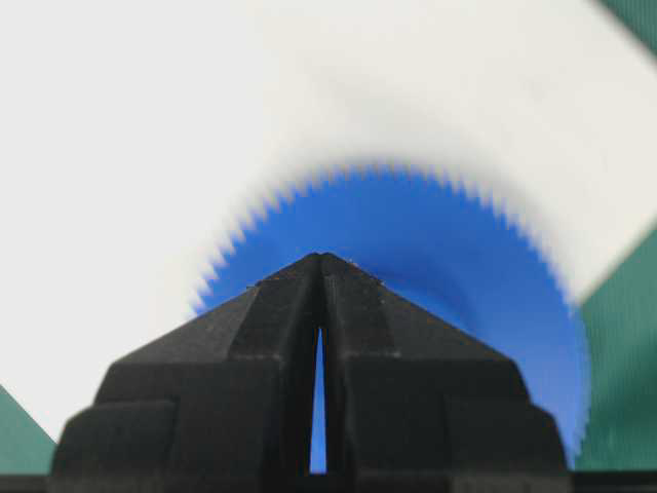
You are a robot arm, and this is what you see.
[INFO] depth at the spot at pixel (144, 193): 20.6 centimeters
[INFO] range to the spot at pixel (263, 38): 19.8 centimeters
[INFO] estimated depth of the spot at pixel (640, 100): 18.5 centimeters
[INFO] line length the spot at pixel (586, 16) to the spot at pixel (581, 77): 1.9 centimeters
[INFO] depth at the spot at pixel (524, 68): 18.9 centimeters
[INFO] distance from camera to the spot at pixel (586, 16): 18.5 centimeters
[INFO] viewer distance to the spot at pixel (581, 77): 18.2 centimeters
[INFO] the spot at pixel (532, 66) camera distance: 18.8 centimeters
